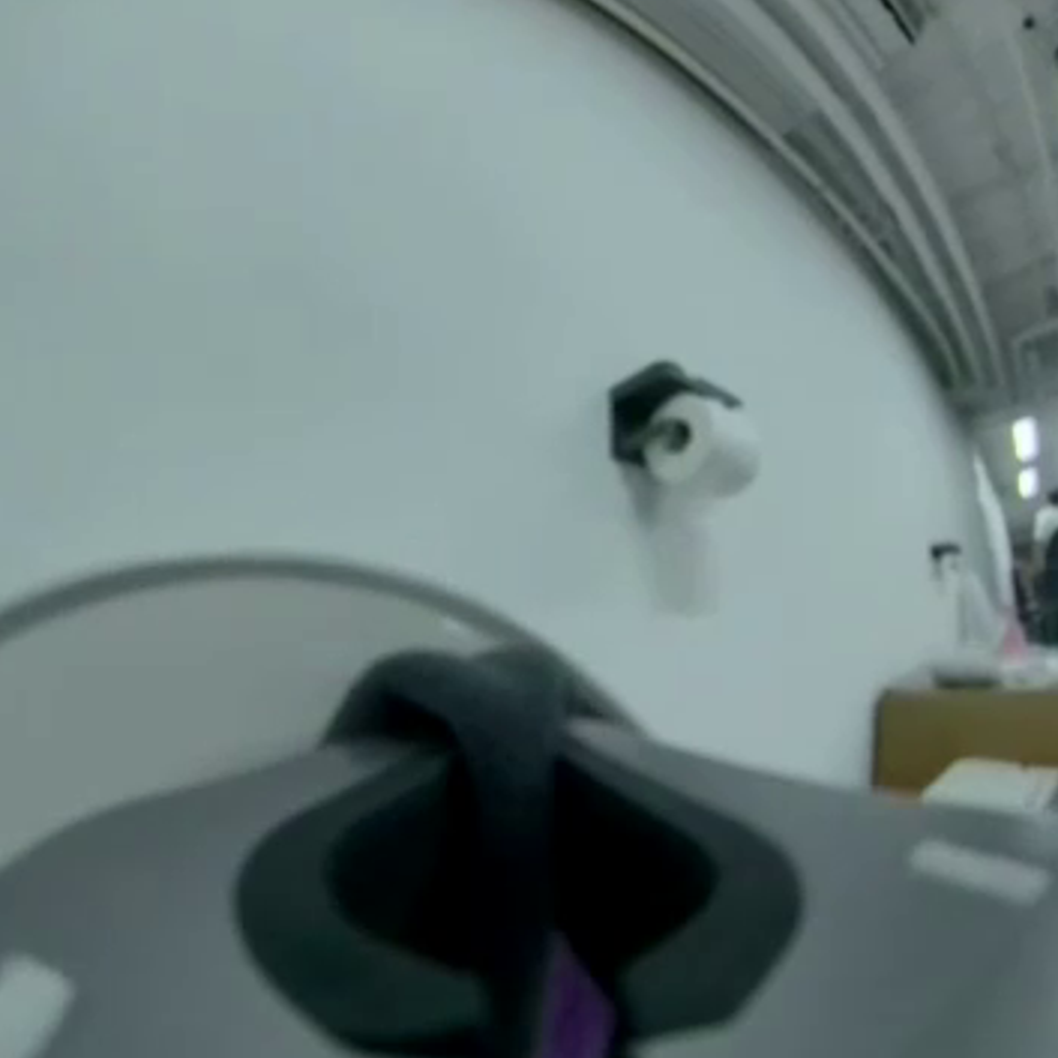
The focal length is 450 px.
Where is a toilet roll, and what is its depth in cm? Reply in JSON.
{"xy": [705, 448], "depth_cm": 44.5}
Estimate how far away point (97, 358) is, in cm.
28.4
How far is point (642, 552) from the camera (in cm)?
52.0
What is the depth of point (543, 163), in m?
0.606
